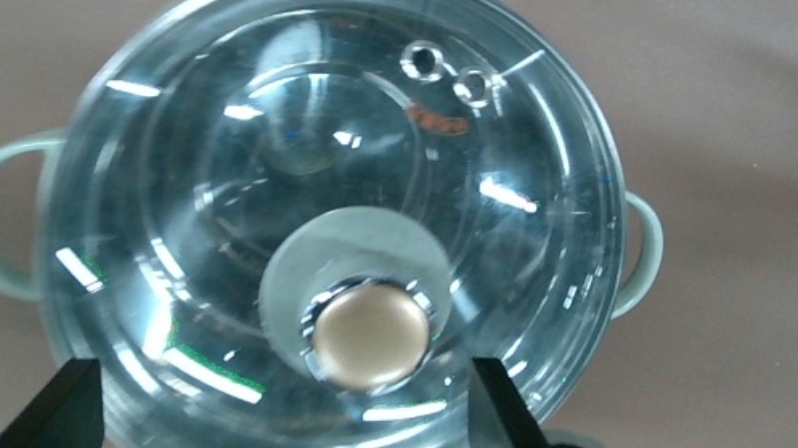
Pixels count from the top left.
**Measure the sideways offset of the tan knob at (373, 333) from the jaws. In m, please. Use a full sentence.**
I need to move sideways to line up with the tan knob at (373, 333), and the move is 0.025 m to the right.

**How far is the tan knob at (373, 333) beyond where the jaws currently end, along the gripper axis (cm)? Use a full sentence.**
Along the gripper's pointing direction, the tan knob at (373, 333) lies ahead of the fingertips by 2.9 cm.

